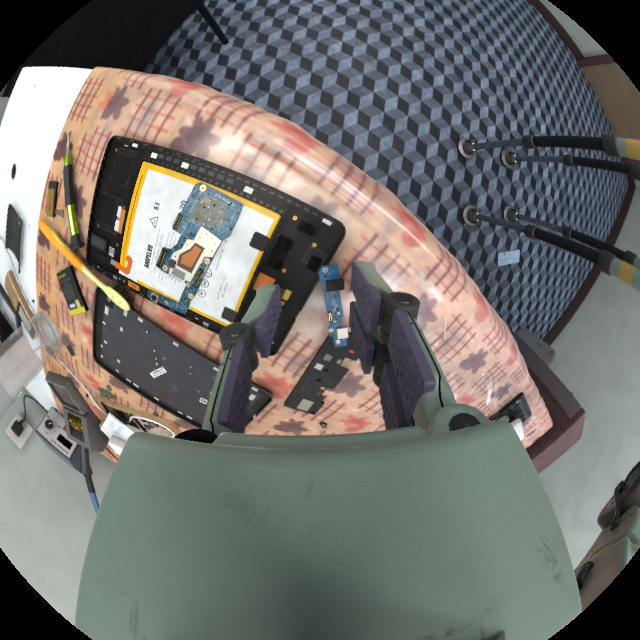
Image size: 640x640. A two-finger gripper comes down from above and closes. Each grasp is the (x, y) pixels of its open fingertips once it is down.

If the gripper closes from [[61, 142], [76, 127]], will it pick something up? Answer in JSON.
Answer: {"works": false, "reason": "slips"}

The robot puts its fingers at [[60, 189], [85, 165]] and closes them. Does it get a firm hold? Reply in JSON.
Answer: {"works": true}

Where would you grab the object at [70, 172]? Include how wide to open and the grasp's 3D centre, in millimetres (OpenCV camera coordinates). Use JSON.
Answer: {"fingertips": [[62, 200], [84, 182]], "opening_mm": 45, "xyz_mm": [-228, -118, 106]}

